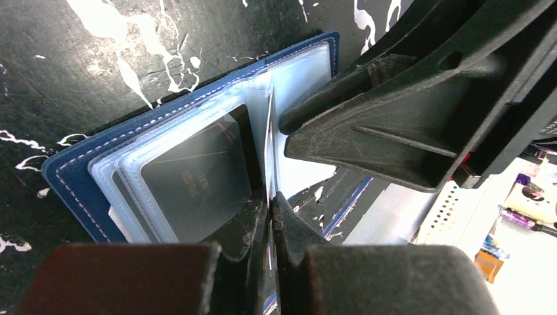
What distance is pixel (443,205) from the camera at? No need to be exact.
68 cm
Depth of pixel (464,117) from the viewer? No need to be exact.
13 cm
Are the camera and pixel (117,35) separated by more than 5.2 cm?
yep
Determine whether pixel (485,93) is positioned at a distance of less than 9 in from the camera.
yep
